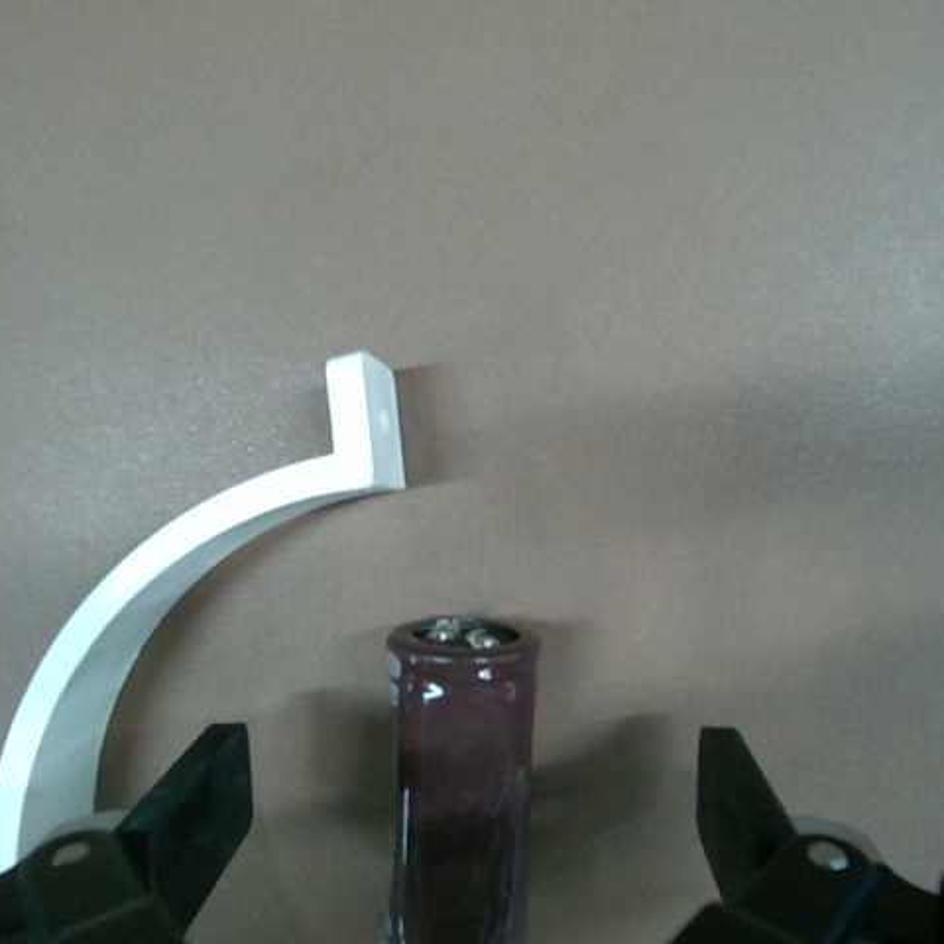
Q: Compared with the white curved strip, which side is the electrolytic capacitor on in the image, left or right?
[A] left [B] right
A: [B]
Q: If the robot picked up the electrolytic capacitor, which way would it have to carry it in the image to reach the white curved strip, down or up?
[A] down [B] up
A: [B]
